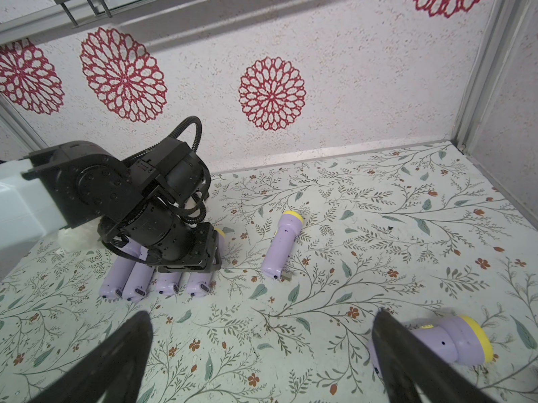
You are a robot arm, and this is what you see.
Along the approach direction, how far is the yellow cap seen at x=468, y=319 past the fingertips? Tell me briefly. 11.4 cm.
L/R offset to the yellow cap seen at x=468, y=319 from the tips? Tell me briefly. Roughly 23.7 cm to the right.
